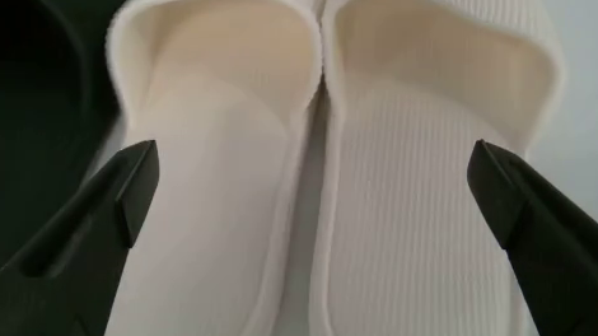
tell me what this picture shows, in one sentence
a close-up of a pair of white slippers side by side, with dark gripper fingers on either side and something dark at the left.
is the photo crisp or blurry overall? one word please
blurry
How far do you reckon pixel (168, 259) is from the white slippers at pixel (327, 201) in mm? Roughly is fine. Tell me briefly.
roughly 87 mm
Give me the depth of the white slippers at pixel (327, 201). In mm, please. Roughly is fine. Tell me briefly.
About 207 mm from the camera.
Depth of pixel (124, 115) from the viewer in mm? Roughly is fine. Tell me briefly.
249 mm from the camera.
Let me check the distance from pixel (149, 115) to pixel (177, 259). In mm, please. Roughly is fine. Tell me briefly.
Somewhere around 88 mm.
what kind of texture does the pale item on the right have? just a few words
fine ribbed lines
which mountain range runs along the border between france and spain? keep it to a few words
the pyrenees
